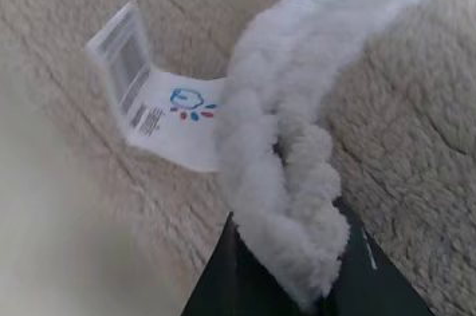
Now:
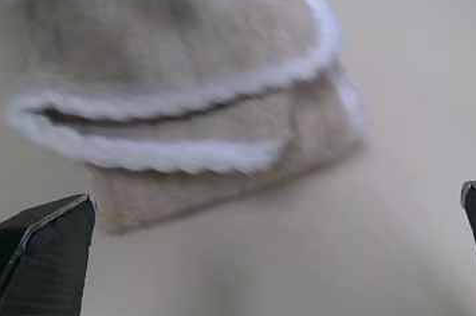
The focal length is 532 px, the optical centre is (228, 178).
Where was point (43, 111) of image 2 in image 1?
moved
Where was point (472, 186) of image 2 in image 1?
on the gripper
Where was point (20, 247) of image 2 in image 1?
on the gripper
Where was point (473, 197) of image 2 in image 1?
on the gripper
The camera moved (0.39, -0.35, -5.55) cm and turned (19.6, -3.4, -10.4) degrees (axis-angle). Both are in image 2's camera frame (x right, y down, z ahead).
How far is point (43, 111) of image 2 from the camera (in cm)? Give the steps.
Same point in image 1: it moved, so can't triangulate
Depth: about 17.8 cm
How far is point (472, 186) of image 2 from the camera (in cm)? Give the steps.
Same point in image 1: it moves with the camera, so can't triangulate
Depth: about 10.1 cm
